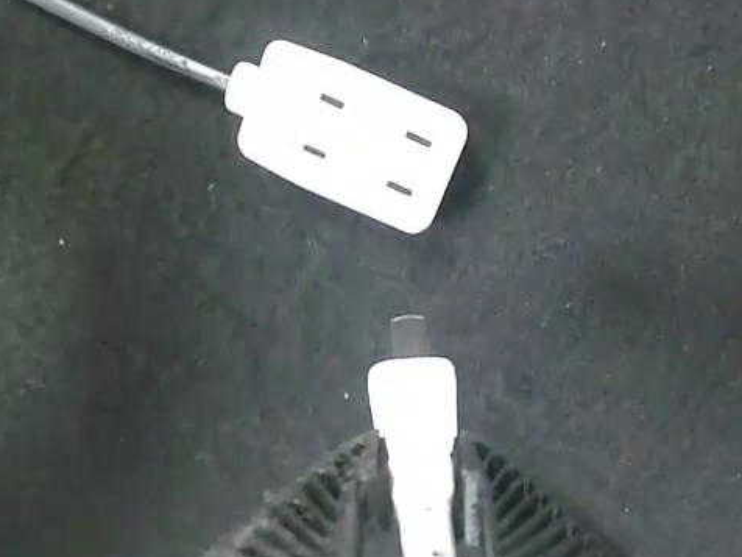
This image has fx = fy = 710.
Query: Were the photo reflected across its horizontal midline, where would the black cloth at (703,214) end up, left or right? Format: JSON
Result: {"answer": "right"}
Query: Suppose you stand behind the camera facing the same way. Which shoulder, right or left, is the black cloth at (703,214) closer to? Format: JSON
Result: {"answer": "right"}
